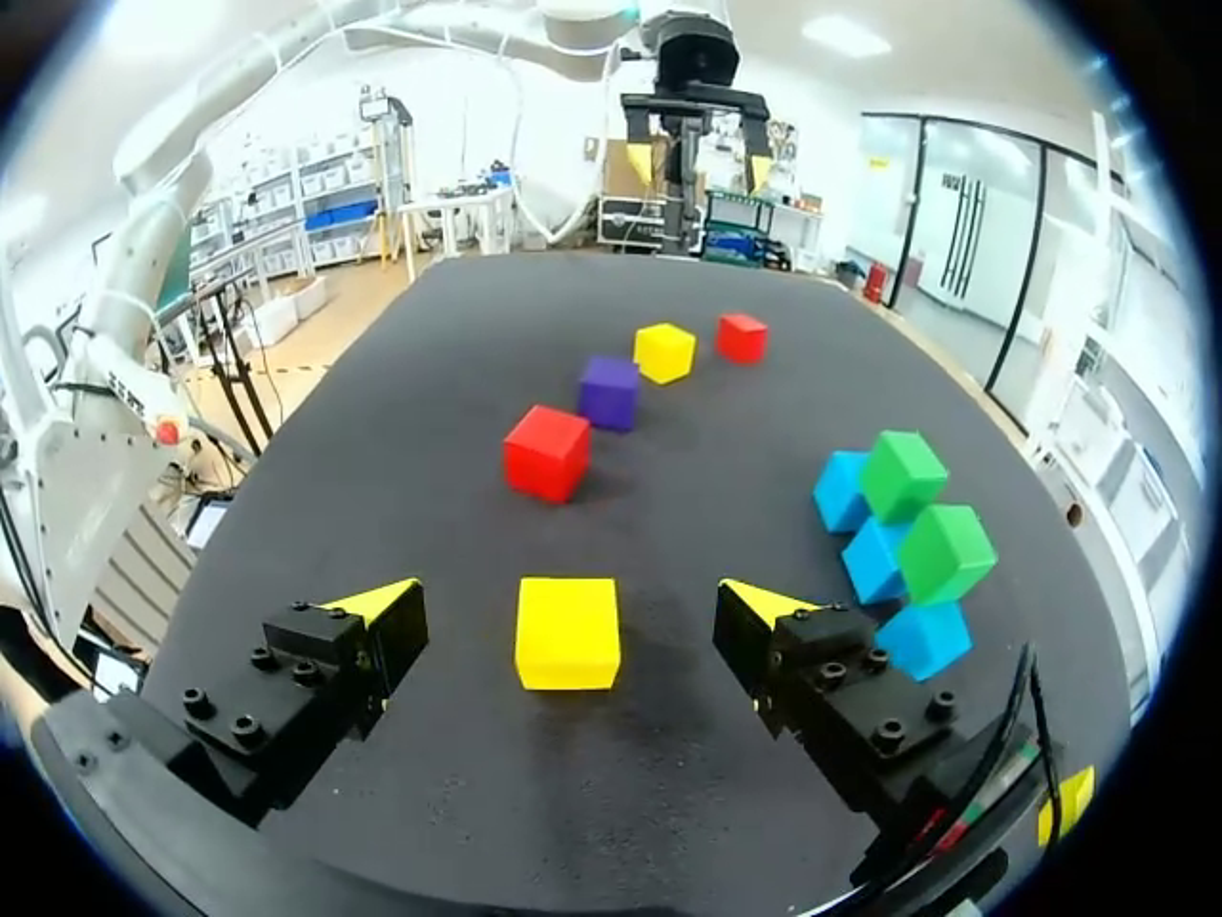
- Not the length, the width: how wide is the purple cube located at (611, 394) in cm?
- Somewhere near 3.1 cm.
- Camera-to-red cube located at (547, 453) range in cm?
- The camera is 17.0 cm from the red cube located at (547, 453).
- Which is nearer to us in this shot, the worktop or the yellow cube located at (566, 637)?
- The yellow cube is nearer.
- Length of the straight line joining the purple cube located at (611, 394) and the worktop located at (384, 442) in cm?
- 13.4 cm or so.
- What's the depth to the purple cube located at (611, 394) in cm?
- About 21.8 cm from the camera.
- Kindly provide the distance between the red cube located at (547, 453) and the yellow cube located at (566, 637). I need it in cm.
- I'd say 8.2 cm.
